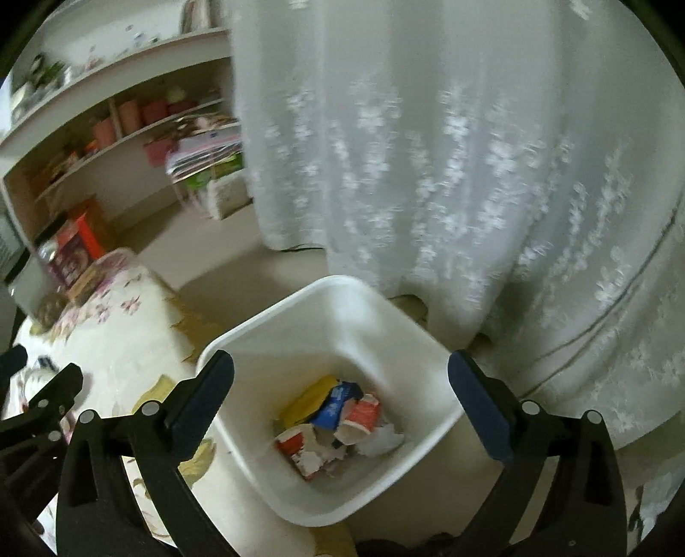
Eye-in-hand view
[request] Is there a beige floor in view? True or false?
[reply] True.
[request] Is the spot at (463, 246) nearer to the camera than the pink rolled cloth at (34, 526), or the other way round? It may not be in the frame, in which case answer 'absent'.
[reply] absent
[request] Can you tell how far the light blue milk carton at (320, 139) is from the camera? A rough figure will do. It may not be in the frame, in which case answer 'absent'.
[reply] absent
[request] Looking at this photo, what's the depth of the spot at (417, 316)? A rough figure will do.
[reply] Relative to the camera, the spot at (417, 316) sits at a depth of 59 centimeters.
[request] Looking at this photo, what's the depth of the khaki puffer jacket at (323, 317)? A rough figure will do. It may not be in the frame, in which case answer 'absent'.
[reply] absent
